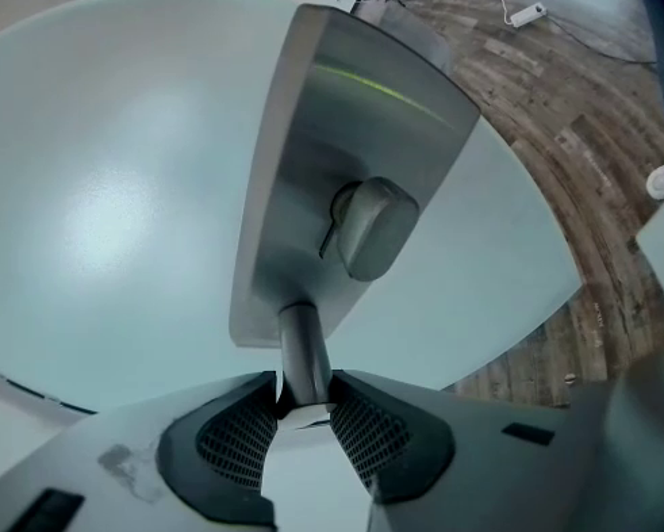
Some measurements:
Q: Find the depth of the spot at pixel [242, 413].
1) 6.1 centimetres 2) 2.8 centimetres 3) 4.1 centimetres
A: 1
Q: Identify whichever of the spot at pixel [315, 400] and the spot at pixel [318, 447] lies farther from the camera.
1) the spot at pixel [315, 400] 2) the spot at pixel [318, 447]
A: 2
Q: does the spot at pixel [380, 429] sit further than 3.8 centimetres away from the lens
1) Yes 2) No
A: 1
Q: Could you figure out which of the spot at pixel [306, 437] and the spot at pixel [313, 398] is farther away?
1) the spot at pixel [306, 437] 2) the spot at pixel [313, 398]
A: 1
Q: Taking depth into account, what's the distance between the spot at pixel [306, 437] and the spot at pixel [313, 398]?
1) 37.2 centimetres 2) 77.9 centimetres 3) 53.9 centimetres 4) 112.6 centimetres
A: 2
Q: quick q: the spot at pixel [326, 381] under 4 centimetres from the cam?
1) Yes 2) No
A: 2
Q: What's the straight distance from the spot at pixel [242, 413] over to the spot at pixel [326, 381]?
1) 2.4 centimetres 2) 1.3 centimetres 3) 0.7 centimetres 4) 4.4 centimetres
A: 4
